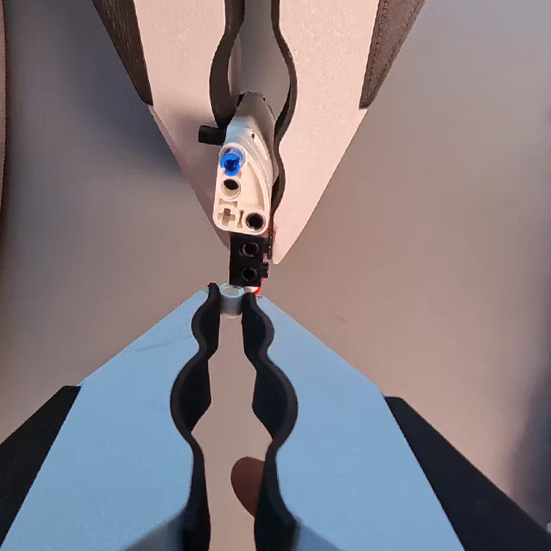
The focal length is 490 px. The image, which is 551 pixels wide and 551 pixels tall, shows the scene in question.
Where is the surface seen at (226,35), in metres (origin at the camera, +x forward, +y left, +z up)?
(0.141, 0.014, 0.063)

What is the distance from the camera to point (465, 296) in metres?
0.23

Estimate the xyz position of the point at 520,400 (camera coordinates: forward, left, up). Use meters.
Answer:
(0.224, -0.109, -0.058)

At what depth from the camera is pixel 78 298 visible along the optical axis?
0.26 meters

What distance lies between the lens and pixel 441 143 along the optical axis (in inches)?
9.11

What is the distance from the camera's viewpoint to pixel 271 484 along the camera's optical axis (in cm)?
7.2

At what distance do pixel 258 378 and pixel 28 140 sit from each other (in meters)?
0.23

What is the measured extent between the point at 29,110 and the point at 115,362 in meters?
0.22

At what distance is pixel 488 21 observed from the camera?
229mm

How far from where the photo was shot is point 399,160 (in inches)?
9.22

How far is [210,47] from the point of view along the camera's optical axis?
141 millimetres

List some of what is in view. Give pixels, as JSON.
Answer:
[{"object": "small grey ring", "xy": [232, 301]}]

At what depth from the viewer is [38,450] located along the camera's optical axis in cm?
7.5
